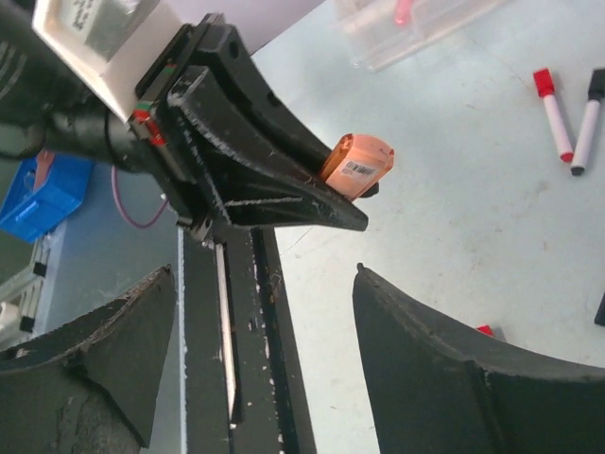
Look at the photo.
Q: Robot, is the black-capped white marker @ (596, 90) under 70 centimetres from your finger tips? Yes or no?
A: yes
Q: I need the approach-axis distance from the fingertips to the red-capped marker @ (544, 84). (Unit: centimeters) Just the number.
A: 26.2
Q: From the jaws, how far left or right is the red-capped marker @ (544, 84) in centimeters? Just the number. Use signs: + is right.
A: +26.3
